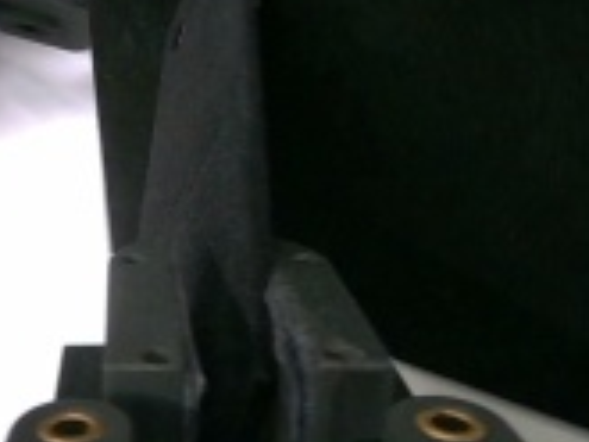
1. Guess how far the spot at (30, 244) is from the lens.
Approximately 28 cm.
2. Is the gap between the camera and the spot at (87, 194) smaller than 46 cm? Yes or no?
Yes.
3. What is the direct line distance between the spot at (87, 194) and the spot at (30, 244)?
Approximately 3 cm.
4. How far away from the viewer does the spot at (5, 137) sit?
Approximately 31 cm.
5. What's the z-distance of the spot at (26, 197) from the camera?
Approximately 29 cm.
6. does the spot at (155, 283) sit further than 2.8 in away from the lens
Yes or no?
Yes.
